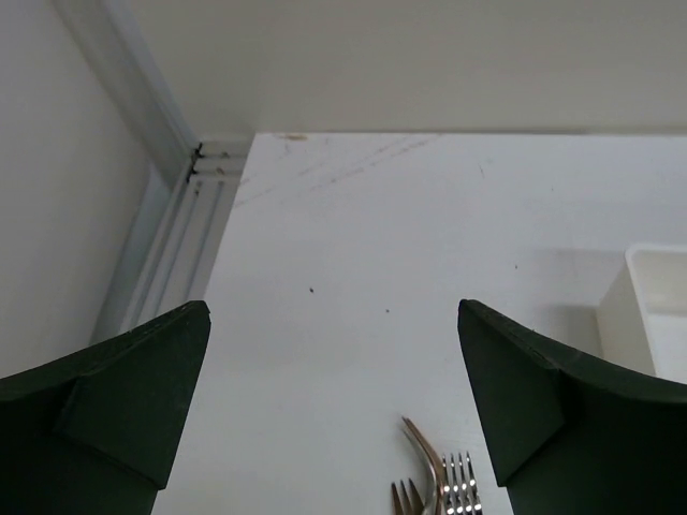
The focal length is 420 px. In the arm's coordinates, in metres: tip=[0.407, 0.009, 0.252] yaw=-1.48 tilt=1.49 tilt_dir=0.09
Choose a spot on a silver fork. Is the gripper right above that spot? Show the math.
Silver fork: pixel (462, 496)
Going straight down, the gripper lands at: (362, 445)
Gap right in the picture ≈ 0.076 m
Gap up in the picture ≈ -0.039 m
Picture right, in the arm's axes = (cos(yaw), sin(yaw)) = (cos(-1.48), sin(-1.48)) = (0.091, -0.996)
Picture up, in the arm's axes = (-sin(yaw), cos(yaw)) = (0.996, 0.091)
Move = gap right · picture right + gap up · picture up = 0.076 · (0.091, -0.996) + (-0.039) · (0.996, 0.091) = (-0.032, -0.079) m
Target = tip + move = (0.407, 0.009) + (-0.032, -0.079) = (0.375, -0.070) m
Distance to move = √((-0.032)² + (-0.079)²) = 0.085 m
Lined up (within 0.02 m)? 0.085 ≥ 0.02, so no
